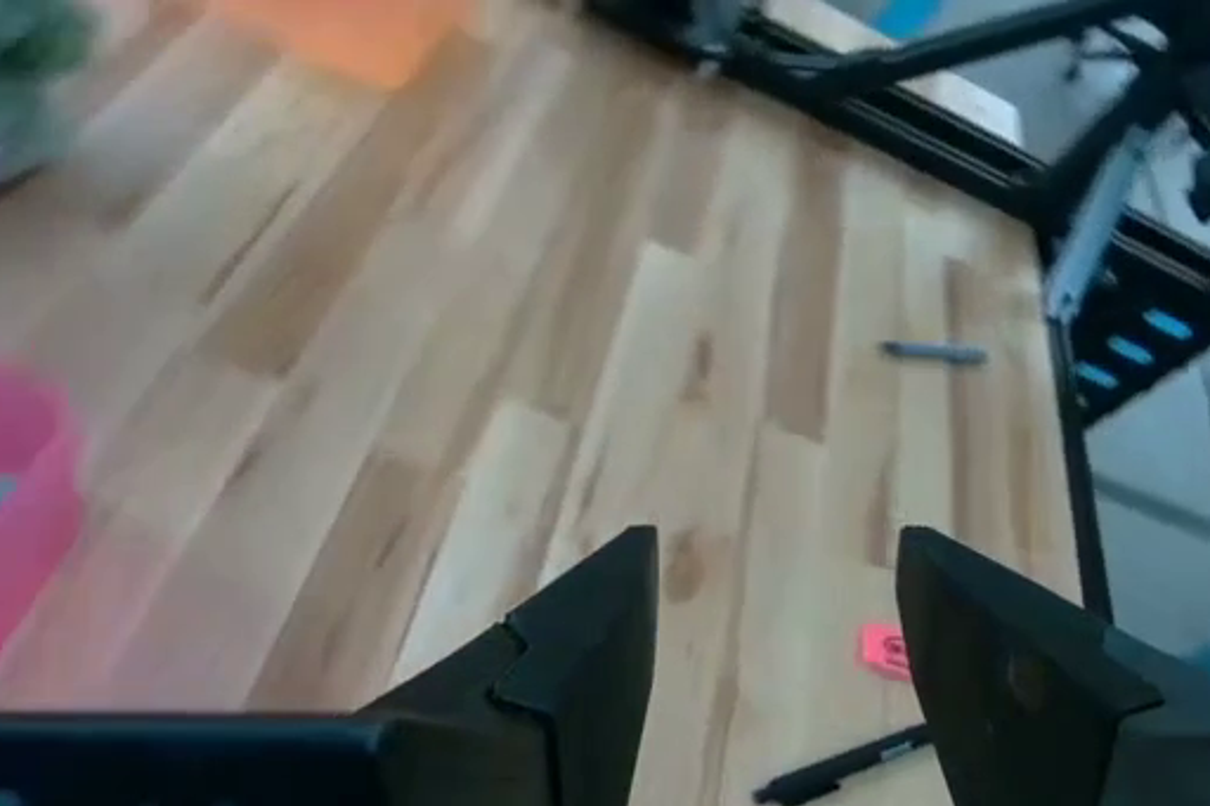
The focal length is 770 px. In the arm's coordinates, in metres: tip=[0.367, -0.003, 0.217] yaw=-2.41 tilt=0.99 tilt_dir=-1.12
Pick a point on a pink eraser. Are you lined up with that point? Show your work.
Pink eraser: at (882, 641)
Spot straight below the gripper: (505, 797)
Error right in the picture ≈ 0.175 m
Error up in the picture ≈ 0.082 m
Picture right, in the arm's axes = (cos(yaw), sin(yaw)) = (cos(-2.41), sin(-2.41)) = (-0.744, -0.668)
Picture up, in the arm's axes = (-sin(yaw), cos(yaw)) = (0.668, -0.744)
Move = error right * picture right + error up * picture up = 0.175 * (-0.744, -0.668) + 0.082 * (0.668, -0.744) = (-0.075, -0.178) m
Goal = tip + move = (0.367, -0.003) + (-0.075, -0.178) = (0.292, -0.181) m
Length of the move = sqrt((-0.075)^2 + (-0.178)^2) = 0.193 m
Lined up (within 0.02 m)? 0.193 >= 0.02, so no
